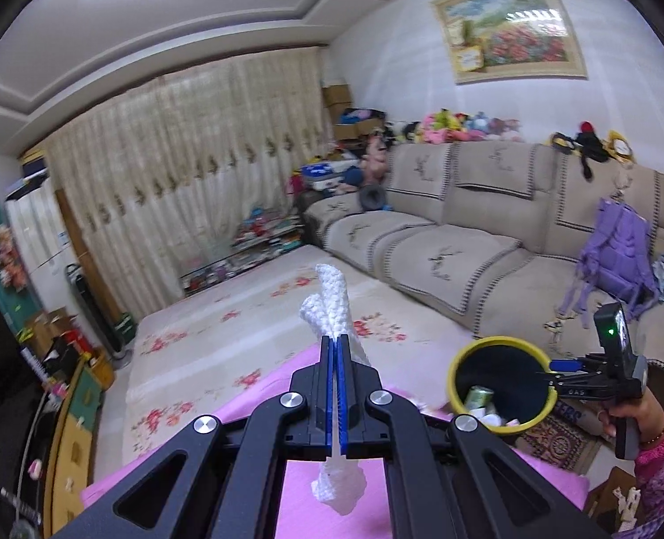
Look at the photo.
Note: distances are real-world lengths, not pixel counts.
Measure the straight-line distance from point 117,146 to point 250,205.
~1.54 metres

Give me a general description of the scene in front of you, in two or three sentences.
This is a living room with a long light-coloured sofa against the wall, stuffed toys along its back and a purple backpack resting on it. Long patterned curtains hang on the far side, with a floral-covered surface in front of them and a framed picture on the wall. Nearer to me are a pink surface, a black bin with a yellow rim, and a person's hand holding a black device at the right.

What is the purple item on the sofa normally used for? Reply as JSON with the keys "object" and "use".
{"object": "backpack", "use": "carrying belongings on the back"}

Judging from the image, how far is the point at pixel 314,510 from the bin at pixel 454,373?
~0.37 metres

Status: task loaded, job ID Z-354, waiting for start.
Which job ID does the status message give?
Job ID Z-354

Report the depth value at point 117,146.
~1.74 metres

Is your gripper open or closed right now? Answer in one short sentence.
It is closed on a white textured item.

